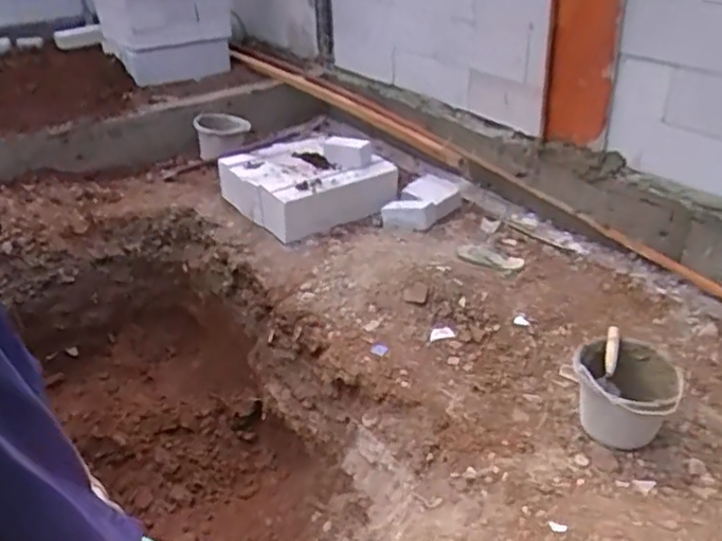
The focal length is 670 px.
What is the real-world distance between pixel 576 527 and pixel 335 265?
112.8cm

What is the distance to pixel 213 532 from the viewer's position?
207.7 centimetres

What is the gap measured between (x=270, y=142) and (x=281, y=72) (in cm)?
34.4

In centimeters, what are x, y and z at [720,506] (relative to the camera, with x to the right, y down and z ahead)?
(84.7, 55.6, 157.1)

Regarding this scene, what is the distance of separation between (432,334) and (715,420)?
810mm

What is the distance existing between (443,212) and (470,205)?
0.425ft

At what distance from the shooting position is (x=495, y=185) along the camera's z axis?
8.428 ft

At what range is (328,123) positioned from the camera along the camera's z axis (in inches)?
107.62

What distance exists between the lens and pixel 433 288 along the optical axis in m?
2.102

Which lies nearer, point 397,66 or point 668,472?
point 668,472

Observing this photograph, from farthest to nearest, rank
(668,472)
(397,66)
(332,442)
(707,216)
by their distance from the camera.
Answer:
(397,66) → (707,216) → (332,442) → (668,472)

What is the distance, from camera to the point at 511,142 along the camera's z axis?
2.460 meters

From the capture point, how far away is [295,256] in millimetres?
2367

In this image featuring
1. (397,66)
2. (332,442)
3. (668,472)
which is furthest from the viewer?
(397,66)

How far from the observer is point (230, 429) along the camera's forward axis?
2.351 meters

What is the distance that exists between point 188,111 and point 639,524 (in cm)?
225.5

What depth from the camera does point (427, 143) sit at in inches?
100.42

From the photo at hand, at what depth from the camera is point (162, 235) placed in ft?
8.720

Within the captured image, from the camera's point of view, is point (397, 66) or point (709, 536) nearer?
point (709, 536)

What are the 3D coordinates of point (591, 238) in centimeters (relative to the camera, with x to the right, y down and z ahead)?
(85.6, -11.8, 249.2)

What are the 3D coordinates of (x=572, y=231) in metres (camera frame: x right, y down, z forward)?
(0.793, -0.147, 2.517)

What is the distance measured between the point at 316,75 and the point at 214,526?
5.974 ft

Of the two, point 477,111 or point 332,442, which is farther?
point 477,111
